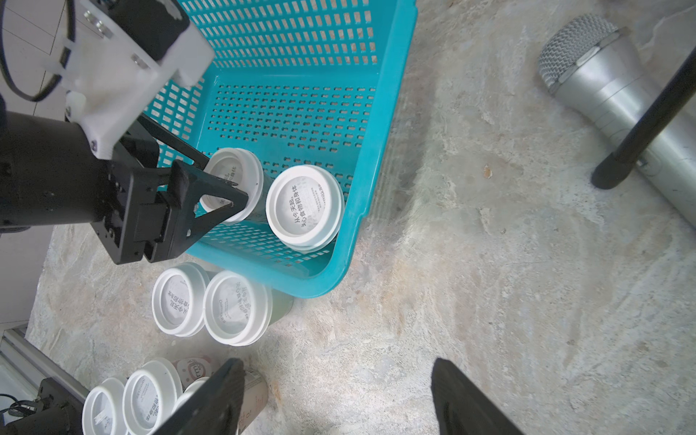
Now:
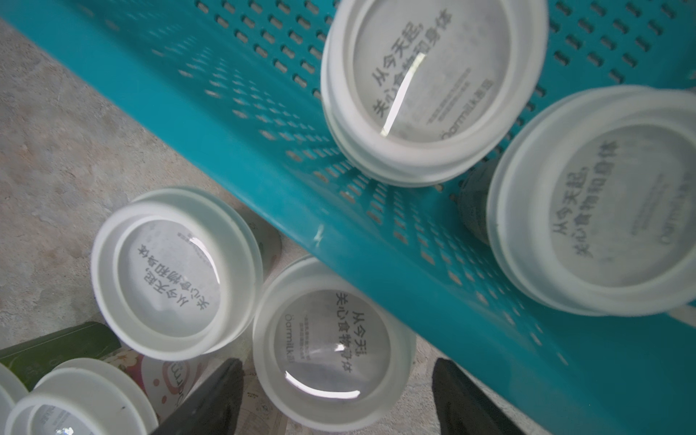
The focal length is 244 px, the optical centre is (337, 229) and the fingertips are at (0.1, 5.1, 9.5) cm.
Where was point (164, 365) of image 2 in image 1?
[189, 365]
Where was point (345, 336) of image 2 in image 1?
[240, 299]
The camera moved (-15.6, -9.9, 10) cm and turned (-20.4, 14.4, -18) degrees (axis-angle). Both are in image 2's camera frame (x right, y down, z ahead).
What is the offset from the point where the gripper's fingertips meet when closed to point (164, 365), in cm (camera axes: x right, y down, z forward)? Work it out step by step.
Match in image 1: (189, 365)
Lens distortion: small
Without the rotation = (189, 365) rotated by (20.4, -14.4, 18) degrees = (83, 219)
Shift in y = 219 - 365 = -146 px
Pixels from centre = 219 - 229 = -10 px
Depth = (focal length * move down - pixels from centre * move ahead) / shift = (244 * (-9.9) - (-10) * 10) / (-146) = (-2415.6 - (-100)) / (-146) = -2315.6 / (-146) = 15.9 cm
Right of the camera ~ -11.3 cm
Down from the camera ~ 8.3 cm
Offset = (right, down, depth) - fingertips = (-11.3, 8.3, 15.9) - (0.1, 5.1, 9.5) = (-11.4, 3.2, 6.4) cm
If I closed now, would that point be between the fingertips? no
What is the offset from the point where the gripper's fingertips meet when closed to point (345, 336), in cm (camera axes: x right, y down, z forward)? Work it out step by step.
Match in image 1: (240, 299)
Lens distortion: small
Without the rotation = (240, 299) rotated by (20.4, -14.4, 18) degrees = (156, 167)
Shift in x = 156 - 345 = -189 px
Pixels from centre = 156 - 337 = -181 px
Depth = (focal length * move right - pixels from centre * move ahead) / shift = (244 * (-15.6) - (-181) * 10) / (-189) = (-3806.4 - (-1810)) / (-189) = -1996.4 / (-189) = 10.6 cm
Right of the camera ~ 0.3 cm
Down from the camera ~ 4.3 cm
Offset = (right, down, depth) - fingertips = (0.3, 4.3, 10.6) - (0.1, 5.1, 9.5) = (0.2, -0.8, 1.1) cm
If I closed now, would that point be between the fingertips? maybe
